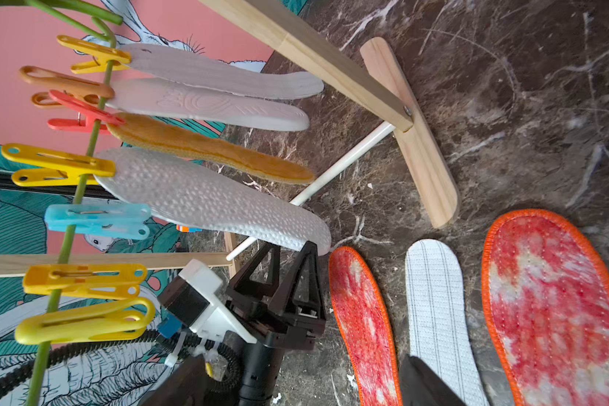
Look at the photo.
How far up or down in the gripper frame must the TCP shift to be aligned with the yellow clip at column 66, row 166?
Up by 47 millimeters
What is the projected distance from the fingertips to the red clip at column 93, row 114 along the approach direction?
152 millimeters
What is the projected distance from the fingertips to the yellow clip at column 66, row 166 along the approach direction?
104 millimeters
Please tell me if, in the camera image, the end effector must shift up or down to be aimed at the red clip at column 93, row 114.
Up
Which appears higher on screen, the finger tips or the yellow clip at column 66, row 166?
The yellow clip at column 66, row 166
